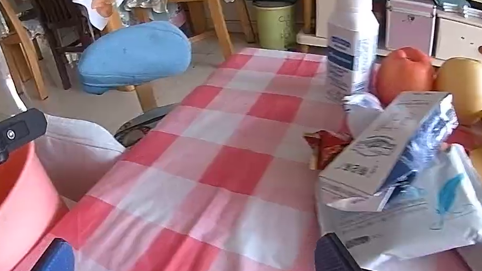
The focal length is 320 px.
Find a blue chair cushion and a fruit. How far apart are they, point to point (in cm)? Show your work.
Blue chair cushion: pixel (129, 56), depth ≈ 67.3 cm
Fruit: pixel (462, 77), depth ≈ 24.8 cm
Gap across the image ≈ 44.5 cm
Depth gap = 67.3 - 24.8 = 42.5 cm
Straight-line distance = √(gap across the image² + depth gap²) = √(44.5² + 42.5²) = 61.5 cm
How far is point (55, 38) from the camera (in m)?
1.541
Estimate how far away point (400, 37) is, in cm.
104.5
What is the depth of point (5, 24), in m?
1.307
